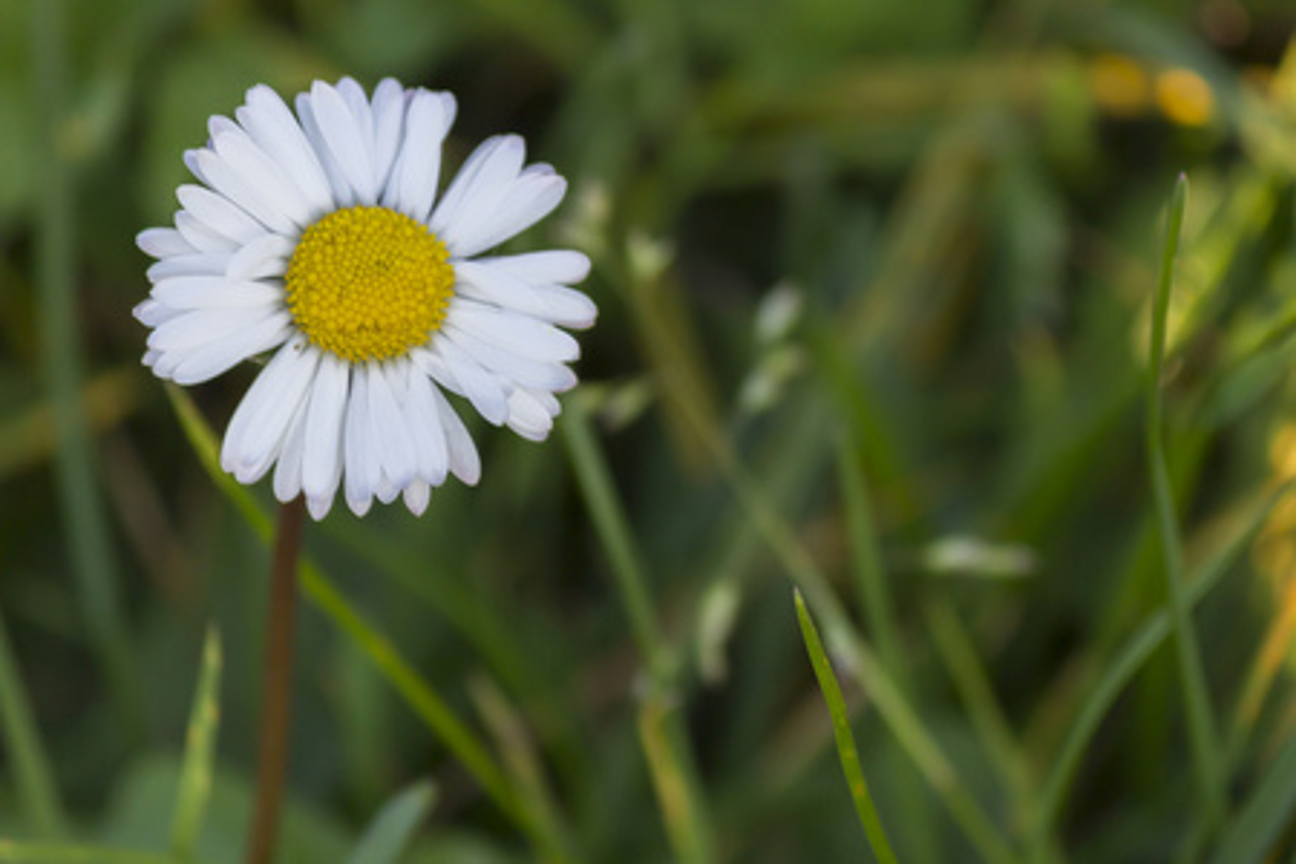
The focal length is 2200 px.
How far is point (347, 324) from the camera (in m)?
0.104
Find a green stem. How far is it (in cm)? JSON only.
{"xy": [1176, 545], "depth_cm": 12.4}
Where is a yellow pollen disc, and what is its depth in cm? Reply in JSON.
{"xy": [370, 283], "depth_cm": 10.3}
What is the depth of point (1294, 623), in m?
0.146
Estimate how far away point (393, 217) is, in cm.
10.6
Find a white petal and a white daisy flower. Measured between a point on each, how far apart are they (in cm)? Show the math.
White petal: at (324, 433), depth ≈ 10.2 cm
White daisy flower: at (361, 292), depth ≈ 10.4 cm
Gap in the image plane ≈ 0.7 cm
Depth gap = 10.4 − 10.2 = 0.2 cm
Total distance = √(gap in the image plane² + depth gap²) = √(0.7² + 0.2²) = 0.7 cm
